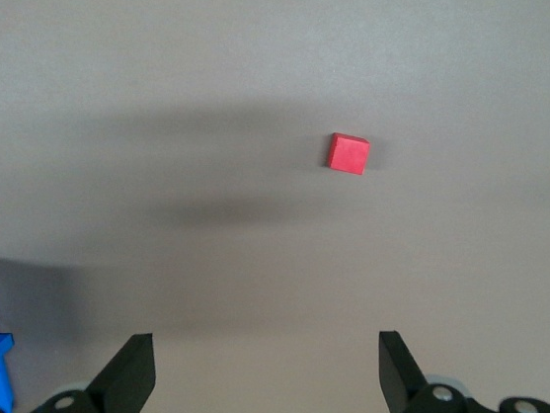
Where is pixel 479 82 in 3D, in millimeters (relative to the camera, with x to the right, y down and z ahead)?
(221, -134, 398)

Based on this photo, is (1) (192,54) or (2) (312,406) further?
(2) (312,406)

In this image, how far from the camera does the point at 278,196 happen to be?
1.471 feet

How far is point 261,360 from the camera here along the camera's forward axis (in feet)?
1.70

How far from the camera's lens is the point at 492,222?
0.45 meters

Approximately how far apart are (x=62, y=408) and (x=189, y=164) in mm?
355

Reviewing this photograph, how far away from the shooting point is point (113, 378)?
11.9cm

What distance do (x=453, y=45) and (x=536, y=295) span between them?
0.33 metres

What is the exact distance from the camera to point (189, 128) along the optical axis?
429mm

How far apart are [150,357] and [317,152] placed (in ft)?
1.05

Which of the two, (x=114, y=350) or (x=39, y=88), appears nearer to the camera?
(x=39, y=88)

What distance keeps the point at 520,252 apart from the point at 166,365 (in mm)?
483

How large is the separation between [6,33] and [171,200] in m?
0.24

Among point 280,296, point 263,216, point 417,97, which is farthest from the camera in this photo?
point 280,296

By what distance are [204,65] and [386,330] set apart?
394 millimetres

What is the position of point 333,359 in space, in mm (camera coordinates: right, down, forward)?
(79, 206, 514)

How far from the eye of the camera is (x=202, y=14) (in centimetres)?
39.2

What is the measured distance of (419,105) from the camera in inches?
16.10

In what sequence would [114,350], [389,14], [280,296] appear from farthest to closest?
[114,350] > [280,296] > [389,14]

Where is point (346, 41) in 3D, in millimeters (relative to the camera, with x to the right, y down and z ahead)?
(75, -172, 393)

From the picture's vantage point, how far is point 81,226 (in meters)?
0.47

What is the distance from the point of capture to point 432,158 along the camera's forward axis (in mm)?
426

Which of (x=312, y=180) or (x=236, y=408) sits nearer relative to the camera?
(x=312, y=180)
